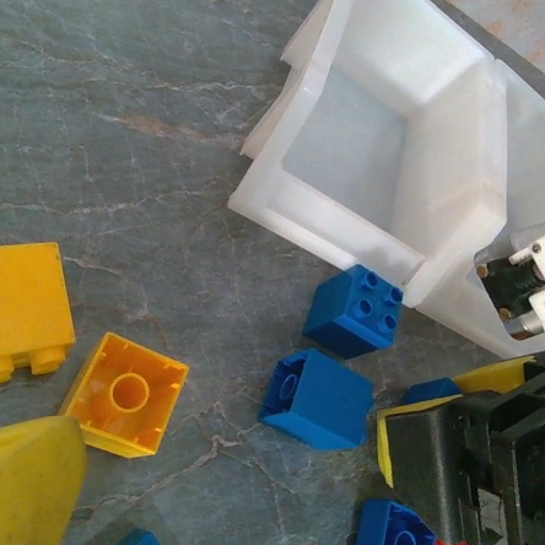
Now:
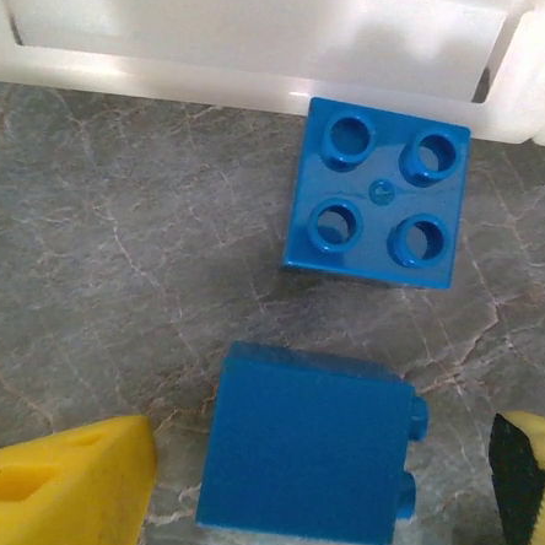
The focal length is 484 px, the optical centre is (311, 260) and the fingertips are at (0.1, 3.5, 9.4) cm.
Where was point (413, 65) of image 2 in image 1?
[386, 265]
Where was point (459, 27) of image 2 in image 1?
[404, 259]
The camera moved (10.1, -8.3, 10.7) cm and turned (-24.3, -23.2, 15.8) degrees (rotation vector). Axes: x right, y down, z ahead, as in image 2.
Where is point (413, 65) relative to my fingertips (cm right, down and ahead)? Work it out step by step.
In image 1: (386, 265)
Lens distortion: small
With the camera's turn undone = (386, 265) rotated by (24.3, 23.2, -15.8) degrees = (601, -33)
Parallax in x = 601 − 413 = 188 px
Pixels from centre = 601 − 311 = 290 px
Depth = (focal length × move right − pixels from centre × move ahead) ÷ parallax = (484 × 10.1 − 290 × 10.7) ÷ 188 = (4888.4 − 3103) ÷ 188 = 1785.4 ÷ 188 = 9.5 cm
Right of the camera = (x − centre x) × depth ÷ focal length = (413 − 311) × 9.5 ÷ 484 = 2.0 cm
Down from the camera = (y − centre y) × depth ÷ focal length = (65 − 260) × 9.5 ÷ 484 = -3.8 cm
Offset = (right, down, depth) − fingertips = (2.0, -3.8, 9.5) − (0.1, 3.5, 9.4) = (1.9, -7.3, 0.1) cm
Between the fingers? no
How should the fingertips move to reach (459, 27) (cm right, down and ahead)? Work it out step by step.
In image 1: (404, 259)
Lens distortion: small
With the camera's turn undone = (404, 259) rotated by (24.3, 23.2, -15.8) degrees = (627, -52)
Parallax in x = 627 − 459 = 168 px
Pixels from centre = 627 − 311 = 316 px
Depth = (focal length × move right − pixels from centre × move ahead) ÷ parallax = (484 × 10.1 − 316 × 10.7) ÷ 168 = (4888.4 − 3381.2) ÷ 168 = 1507.2 ÷ 168 = 9.0 cm
Right of the camera = (x − centre x) × depth ÷ focal length = (459 − 311) × 9.0 ÷ 484 = 2.8 cm
Down from the camera = (y − centre y) × depth ÷ focal length = (27 − 260) × 9.0 ÷ 484 = -4.3 cm
Offset = (right, down, depth) − fingertips = (2.8, -4.3, 9.0) − (0.1, 3.5, 9.4) = (2.7, -7.8, -0.4) cm
Between the fingers? no
